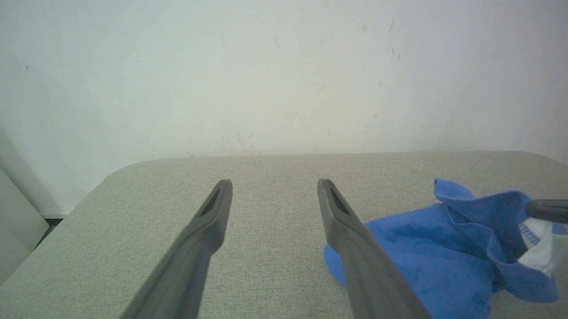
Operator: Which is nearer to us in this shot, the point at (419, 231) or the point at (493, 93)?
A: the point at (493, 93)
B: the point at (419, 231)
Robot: B
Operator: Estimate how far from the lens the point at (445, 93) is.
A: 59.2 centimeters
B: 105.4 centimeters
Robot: A
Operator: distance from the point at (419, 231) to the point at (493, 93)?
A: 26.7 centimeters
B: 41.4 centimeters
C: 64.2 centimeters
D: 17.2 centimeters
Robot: C
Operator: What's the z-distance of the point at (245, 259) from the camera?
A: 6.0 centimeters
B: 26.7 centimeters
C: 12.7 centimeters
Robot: B
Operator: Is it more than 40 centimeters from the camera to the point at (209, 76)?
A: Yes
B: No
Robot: A
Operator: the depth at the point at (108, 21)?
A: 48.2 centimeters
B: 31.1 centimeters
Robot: A
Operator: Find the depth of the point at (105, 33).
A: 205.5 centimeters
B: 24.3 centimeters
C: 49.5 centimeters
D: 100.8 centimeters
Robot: C
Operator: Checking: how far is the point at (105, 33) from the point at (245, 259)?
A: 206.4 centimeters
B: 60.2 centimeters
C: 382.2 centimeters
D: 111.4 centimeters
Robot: B
